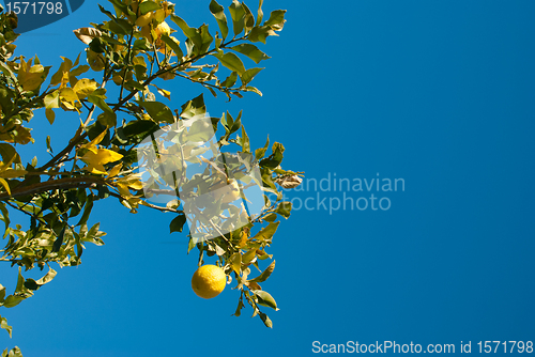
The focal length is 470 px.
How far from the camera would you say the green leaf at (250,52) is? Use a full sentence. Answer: The z-distance from the camera to the green leaf at (250,52) is 887 mm.
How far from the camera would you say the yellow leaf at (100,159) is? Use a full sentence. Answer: The z-distance from the camera to the yellow leaf at (100,159) is 822 mm.
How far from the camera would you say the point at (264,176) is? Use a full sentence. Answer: The z-distance from the camera to the point at (264,176) is 931 mm.
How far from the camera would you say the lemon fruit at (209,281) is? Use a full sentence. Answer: The z-distance from the camera to the lemon fruit at (209,281) is 1014 mm.
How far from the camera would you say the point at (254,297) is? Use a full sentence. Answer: The z-distance from the camera to the point at (254,297) is 1029 mm.
